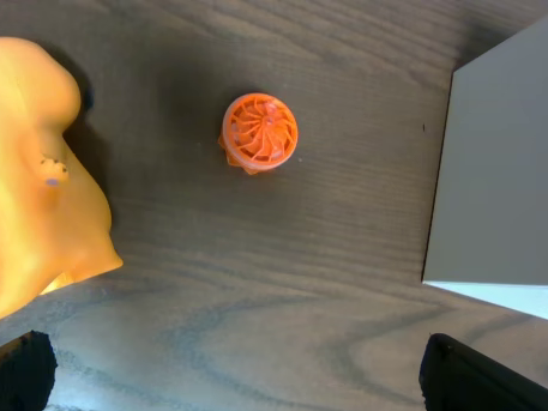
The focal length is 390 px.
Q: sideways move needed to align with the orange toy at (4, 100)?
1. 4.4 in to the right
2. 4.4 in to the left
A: 2
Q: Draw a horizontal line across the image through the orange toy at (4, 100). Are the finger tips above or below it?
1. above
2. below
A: 2
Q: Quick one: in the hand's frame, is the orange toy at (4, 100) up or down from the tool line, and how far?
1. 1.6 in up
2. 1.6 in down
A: 1
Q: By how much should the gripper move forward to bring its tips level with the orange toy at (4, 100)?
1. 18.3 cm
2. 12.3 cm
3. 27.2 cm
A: 2
